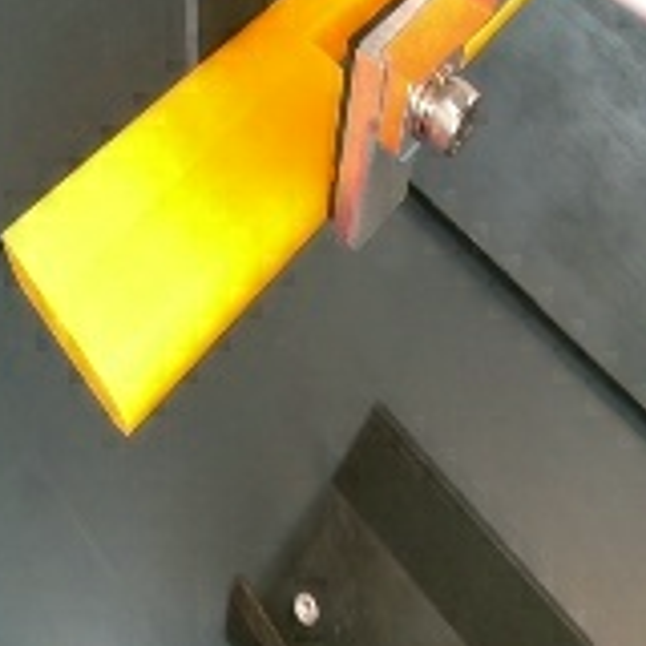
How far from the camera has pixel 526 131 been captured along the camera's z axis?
0.386 meters

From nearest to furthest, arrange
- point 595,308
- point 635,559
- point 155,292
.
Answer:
point 155,292 → point 635,559 → point 595,308

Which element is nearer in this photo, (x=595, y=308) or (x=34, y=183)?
(x=34, y=183)

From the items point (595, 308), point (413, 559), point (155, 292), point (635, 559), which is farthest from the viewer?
point (595, 308)

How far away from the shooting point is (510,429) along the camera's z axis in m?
0.368

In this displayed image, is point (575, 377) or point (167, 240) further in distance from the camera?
point (575, 377)

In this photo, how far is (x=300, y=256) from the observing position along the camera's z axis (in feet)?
1.274

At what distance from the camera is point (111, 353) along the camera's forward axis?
0.380 feet

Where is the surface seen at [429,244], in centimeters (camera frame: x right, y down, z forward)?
(6.6, -3.8, 40.7)

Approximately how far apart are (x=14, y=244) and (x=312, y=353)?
0.250m

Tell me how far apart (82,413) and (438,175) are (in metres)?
0.239

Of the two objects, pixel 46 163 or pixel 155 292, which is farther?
pixel 46 163

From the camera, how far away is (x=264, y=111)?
144 millimetres

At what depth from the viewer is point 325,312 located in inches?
14.81

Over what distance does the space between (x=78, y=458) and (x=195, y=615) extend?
0.278 ft

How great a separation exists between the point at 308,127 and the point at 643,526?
0.976ft

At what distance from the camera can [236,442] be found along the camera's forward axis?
1.106ft

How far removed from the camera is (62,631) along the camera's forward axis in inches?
11.35

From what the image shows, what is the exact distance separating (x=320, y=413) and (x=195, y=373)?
0.071 meters

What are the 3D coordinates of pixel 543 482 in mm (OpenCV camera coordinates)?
(117, 63, 359)

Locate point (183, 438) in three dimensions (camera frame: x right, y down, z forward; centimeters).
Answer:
(-7.4, 4.6, 33.3)

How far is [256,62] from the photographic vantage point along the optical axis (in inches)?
5.90

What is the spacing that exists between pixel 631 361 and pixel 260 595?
229 millimetres
